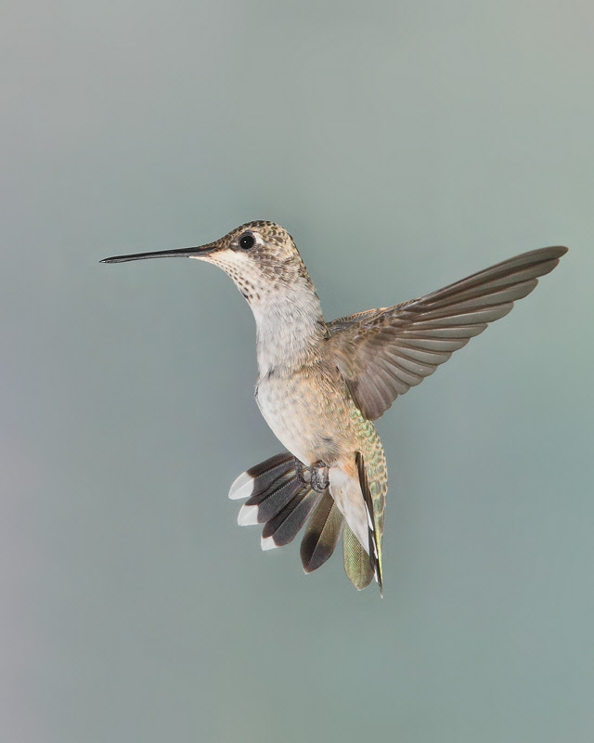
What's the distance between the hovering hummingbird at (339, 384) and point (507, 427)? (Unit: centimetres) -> 5.9 centimeters
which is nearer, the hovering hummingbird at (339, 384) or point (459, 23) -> The hovering hummingbird at (339, 384)
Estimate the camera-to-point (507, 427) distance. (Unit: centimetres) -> 25.2 centimeters
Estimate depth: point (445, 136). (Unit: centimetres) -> 24.5 centimeters
